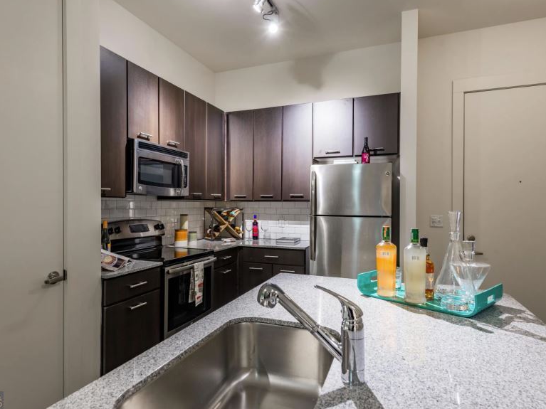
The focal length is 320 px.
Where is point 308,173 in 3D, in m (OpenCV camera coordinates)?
(0.36, -0.32, 3.28)

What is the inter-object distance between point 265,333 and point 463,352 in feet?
1.96

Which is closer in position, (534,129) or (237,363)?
(237,363)

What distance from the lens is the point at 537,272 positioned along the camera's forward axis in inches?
111

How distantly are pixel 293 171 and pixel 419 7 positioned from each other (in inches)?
68.3

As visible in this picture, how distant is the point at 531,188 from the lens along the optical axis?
9.31ft

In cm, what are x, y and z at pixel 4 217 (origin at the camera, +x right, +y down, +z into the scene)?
(-114, 5, 132)

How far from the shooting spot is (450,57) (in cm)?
304

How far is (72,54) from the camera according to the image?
62.5 inches

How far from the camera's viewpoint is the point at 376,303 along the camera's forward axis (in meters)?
1.32

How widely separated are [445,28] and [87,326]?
11.9ft

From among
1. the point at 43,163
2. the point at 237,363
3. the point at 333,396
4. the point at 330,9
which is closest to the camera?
the point at 333,396

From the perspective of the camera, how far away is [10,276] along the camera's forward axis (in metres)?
1.33

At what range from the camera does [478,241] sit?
2.98 meters

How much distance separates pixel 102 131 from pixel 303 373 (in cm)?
192

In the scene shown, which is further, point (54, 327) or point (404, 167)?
point (404, 167)

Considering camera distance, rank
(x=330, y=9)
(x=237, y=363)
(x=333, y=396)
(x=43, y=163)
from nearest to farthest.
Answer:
(x=333, y=396) → (x=237, y=363) → (x=43, y=163) → (x=330, y=9)

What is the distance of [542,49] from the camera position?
9.24 feet

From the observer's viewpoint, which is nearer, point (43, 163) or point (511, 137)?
point (43, 163)

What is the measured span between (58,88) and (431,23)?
9.71 feet

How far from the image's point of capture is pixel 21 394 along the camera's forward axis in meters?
1.36

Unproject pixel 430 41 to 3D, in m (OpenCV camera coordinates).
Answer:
(1.49, -1.55, 3.09)

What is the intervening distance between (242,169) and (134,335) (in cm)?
204
